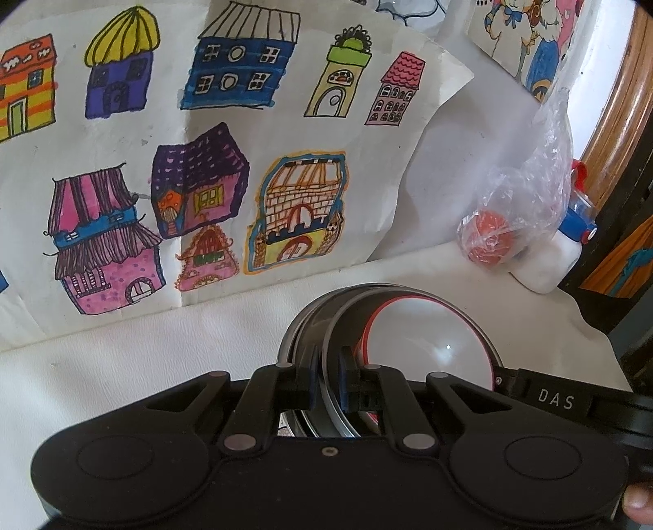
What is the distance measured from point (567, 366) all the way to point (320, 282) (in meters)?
0.323

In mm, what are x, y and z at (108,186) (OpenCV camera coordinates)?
(-117, -50, 125)

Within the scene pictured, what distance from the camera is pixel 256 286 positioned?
24.7 centimetres

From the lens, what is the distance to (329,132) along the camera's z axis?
0.187 metres

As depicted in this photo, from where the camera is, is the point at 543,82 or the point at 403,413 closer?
the point at 403,413

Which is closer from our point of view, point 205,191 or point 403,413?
point 403,413

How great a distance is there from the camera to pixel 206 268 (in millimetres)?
207

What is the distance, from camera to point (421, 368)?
0.584ft

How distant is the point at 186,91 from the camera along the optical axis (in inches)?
4.54

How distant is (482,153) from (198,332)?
34.4cm

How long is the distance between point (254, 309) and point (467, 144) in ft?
0.872

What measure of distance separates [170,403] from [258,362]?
0.436ft

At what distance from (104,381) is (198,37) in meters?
0.210

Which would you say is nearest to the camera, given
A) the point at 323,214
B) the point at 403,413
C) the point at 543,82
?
the point at 403,413

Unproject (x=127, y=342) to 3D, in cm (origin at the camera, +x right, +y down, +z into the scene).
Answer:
(-14.4, 4.3, 18.2)

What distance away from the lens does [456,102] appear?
222 mm

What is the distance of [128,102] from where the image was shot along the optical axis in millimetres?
102

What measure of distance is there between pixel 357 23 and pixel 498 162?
27.7cm

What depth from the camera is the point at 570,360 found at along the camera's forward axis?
293mm

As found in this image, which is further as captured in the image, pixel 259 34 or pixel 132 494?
pixel 259 34

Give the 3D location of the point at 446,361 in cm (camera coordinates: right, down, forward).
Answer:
(7.5, 5.1, 18.0)

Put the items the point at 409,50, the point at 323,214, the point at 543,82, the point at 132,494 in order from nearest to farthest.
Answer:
the point at 132,494 → the point at 409,50 → the point at 323,214 → the point at 543,82

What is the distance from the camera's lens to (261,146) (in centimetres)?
16.7
